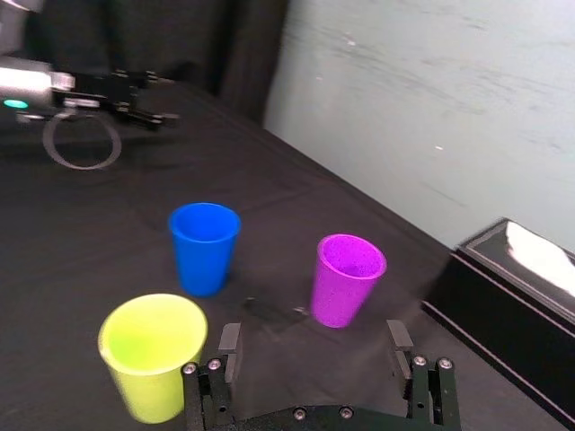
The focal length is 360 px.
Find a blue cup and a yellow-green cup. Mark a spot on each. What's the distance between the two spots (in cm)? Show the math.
Blue cup: pixel (204, 247), depth ~ 31.6 cm
Yellow-green cup: pixel (154, 355), depth ~ 27.4 cm
Offset in the image plane ~ 8.6 cm
Depth offset = 31.6 - 27.4 = 4.2 cm
Straight-line distance = sqrt(offset in the image plane**2 + depth offset**2) = sqrt(8.6**2 + 4.2**2) = 9.6 cm
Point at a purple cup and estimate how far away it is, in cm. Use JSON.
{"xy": [346, 278], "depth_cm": 31.4}
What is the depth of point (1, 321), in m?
0.304
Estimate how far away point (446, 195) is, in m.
0.773
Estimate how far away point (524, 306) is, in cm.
32.1
